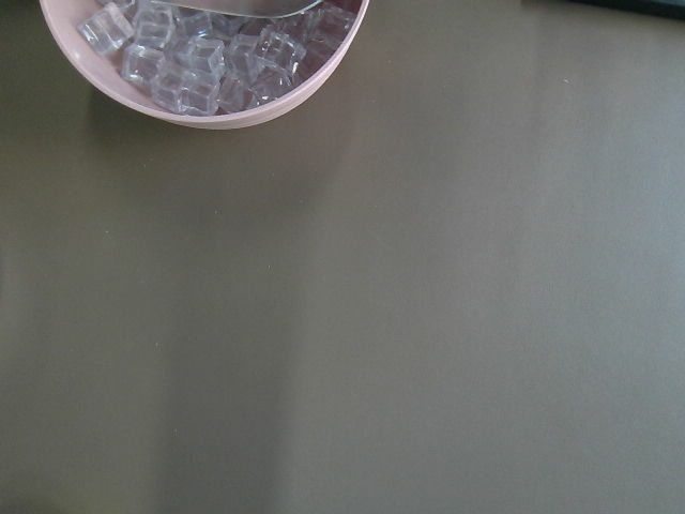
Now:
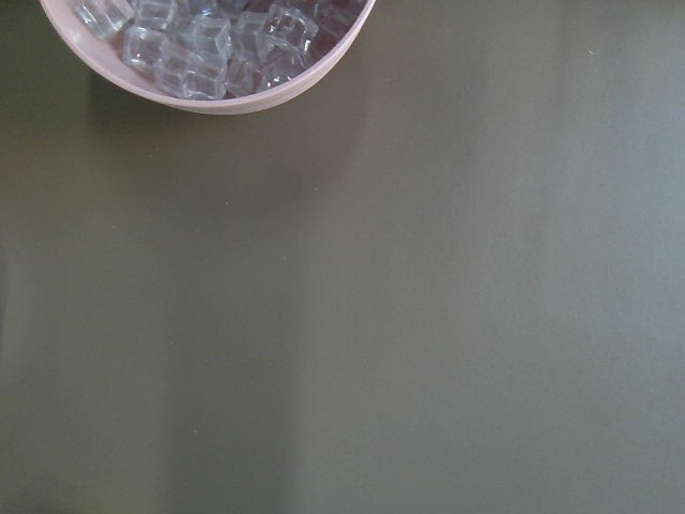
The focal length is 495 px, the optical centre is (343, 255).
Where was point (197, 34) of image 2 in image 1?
[192, 54]
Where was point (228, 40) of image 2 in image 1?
[221, 60]
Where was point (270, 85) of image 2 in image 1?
[259, 103]
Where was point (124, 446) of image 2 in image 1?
[108, 444]
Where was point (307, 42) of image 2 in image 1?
[296, 64]
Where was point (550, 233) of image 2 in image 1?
[524, 250]
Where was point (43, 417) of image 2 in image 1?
[30, 414]
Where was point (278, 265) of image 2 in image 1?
[263, 273]
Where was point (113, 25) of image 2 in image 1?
[114, 43]
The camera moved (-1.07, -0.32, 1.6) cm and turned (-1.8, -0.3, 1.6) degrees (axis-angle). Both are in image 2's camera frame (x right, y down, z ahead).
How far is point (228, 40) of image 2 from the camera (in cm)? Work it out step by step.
Same point in image 1: (221, 60)
Lens distortion: small
Corrected for the turn = (221, 60) rotated by (1.8, 0.3, -1.6) degrees = (217, 46)
Disparity in x = 217 − 228 = -11 px
Pixels from centre = 217 − 343 = -126 px
Depth = (focal length × move right − pixels from centre × move ahead) ÷ disparity = (495 × (-1.07) − (-126) × 1.6) ÷ (-11) = (-529.65 − (-201.6)) ÷ (-11) = -328.05 ÷ (-11) = 29.8 cm
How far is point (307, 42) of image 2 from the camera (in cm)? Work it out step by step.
Same point in image 1: (296, 64)
Lens distortion: small
Corrected for the turn = (296, 64) rotated by (1.8, 0.3, -1.6) degrees = (292, 47)
Disparity in x = 292 − 307 = -15 px
Pixels from centre = 292 − 343 = -51 px
Depth = (focal length × move right − pixels from centre × move ahead) ÷ disparity = (495 × (-1.07) − (-51) × 1.6) ÷ (-15) = (-529.65 − (-81.6)) ÷ (-15) = -448.05 ÷ (-15) = 29.9 cm
